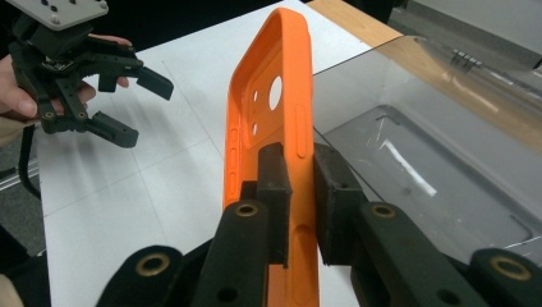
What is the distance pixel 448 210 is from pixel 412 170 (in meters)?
0.052

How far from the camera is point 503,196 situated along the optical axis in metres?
0.280

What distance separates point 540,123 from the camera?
33.3 centimetres

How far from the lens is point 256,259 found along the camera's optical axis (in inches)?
2.13

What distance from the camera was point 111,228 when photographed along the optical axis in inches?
11.46

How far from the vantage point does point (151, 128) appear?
1.222ft

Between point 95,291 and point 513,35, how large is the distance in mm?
1958

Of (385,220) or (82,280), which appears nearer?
(385,220)

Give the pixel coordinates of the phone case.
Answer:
(271, 128)

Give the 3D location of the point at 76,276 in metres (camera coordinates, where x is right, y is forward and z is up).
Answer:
(-0.185, 0.263, -0.118)

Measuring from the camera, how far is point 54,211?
1.005ft

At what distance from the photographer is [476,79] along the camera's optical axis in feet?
0.865

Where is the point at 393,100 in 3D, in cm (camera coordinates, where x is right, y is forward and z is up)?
(16.6, 37.2, 7.2)

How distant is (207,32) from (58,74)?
30.4 centimetres

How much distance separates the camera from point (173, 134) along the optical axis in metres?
0.363

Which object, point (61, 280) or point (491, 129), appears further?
point (491, 129)

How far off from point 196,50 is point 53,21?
26.2 centimetres
